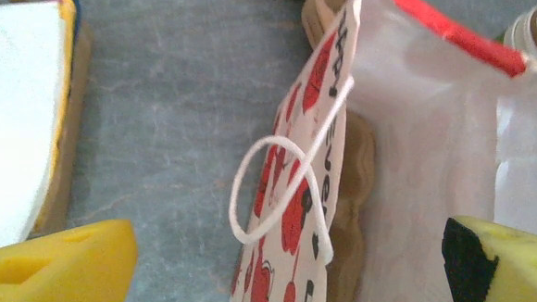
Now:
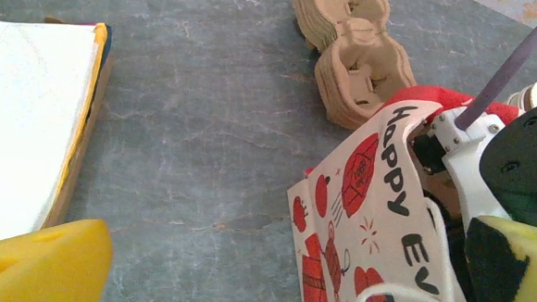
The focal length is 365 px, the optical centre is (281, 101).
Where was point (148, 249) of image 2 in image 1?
[153, 213]
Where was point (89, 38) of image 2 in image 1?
[54, 15]
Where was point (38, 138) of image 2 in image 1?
[24, 123]
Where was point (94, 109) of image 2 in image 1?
[76, 87]
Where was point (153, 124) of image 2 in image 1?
[141, 92]
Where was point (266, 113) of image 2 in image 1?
[256, 67]
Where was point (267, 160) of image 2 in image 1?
[261, 115]
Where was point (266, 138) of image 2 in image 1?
[258, 93]
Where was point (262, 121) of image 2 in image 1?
[253, 76]
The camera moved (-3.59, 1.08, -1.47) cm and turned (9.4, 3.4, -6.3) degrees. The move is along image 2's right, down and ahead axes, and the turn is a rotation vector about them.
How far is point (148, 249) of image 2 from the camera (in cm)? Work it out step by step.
Same point in image 1: (153, 213)
Lens distortion: small
Corrected for the turn = (153, 213) rotated by (-9.4, -3.4, 6.3) degrees = (103, 269)
Shift in x = 103 − 148 = -45 px
Pixels from centre = 103 − 281 = -178 px
Depth = (focal length × move right − pixels from centre × move ahead) ÷ shift = (365 × (-3.59) − (-178) × (-1.47)) ÷ (-45) = (-1310.35 − 261.66) ÷ (-45) = -1572.01 ÷ (-45) = 34.9 cm
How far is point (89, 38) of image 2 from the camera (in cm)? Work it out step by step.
Same point in image 1: (54, 15)
Lens distortion: small
Corrected for the turn = (54, 15) rotated by (-9.4, -3.4, 6.3) degrees = (38, 49)
Shift in x = 38 − 89 = -51 px
Pixels from centre = 38 − 281 = -243 px
Depth = (focal length × move right − pixels from centre × move ahead) ÷ shift = (365 × (-3.59) − (-243) × (-1.47)) ÷ (-51) = (-1310.35 − 357.21) ÷ (-51) = -1667.56 ÷ (-51) = 32.7 cm
